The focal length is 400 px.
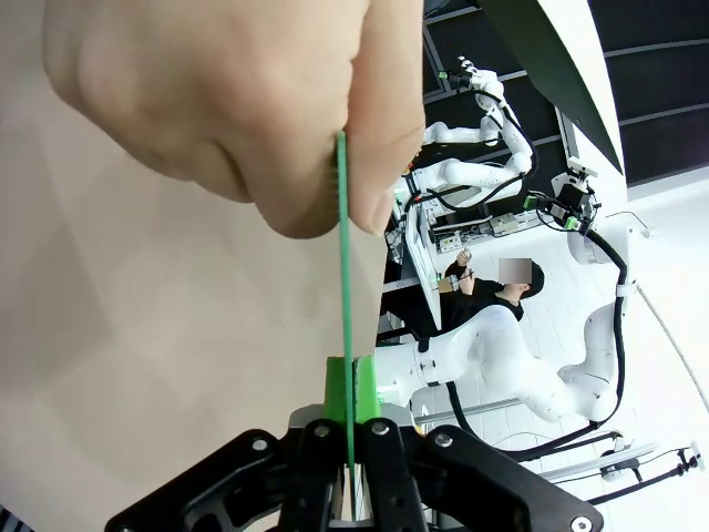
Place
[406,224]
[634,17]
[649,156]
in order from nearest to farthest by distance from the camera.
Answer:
[406,224] < [634,17] < [649,156]

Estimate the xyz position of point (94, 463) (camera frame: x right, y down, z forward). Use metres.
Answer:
(-0.140, 0.103, 0.167)

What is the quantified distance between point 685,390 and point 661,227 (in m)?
1.72

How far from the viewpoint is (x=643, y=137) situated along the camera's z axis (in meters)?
3.17

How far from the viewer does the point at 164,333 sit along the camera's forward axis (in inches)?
9.89

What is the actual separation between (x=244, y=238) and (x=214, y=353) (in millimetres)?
127

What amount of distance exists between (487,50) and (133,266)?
4522 mm

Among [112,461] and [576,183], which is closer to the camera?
[112,461]

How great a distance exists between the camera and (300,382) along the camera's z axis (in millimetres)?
404

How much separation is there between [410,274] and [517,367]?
1.37m

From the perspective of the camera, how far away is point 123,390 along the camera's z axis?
8.03 inches

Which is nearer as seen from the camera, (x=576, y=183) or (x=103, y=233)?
(x=103, y=233)

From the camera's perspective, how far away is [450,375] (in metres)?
0.87

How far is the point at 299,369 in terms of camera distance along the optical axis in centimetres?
41.1

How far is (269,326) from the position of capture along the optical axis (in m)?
0.38

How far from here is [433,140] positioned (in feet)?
8.28

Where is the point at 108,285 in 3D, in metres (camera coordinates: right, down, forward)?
(-0.151, 0.008, 0.215)

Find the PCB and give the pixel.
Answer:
[345,288]
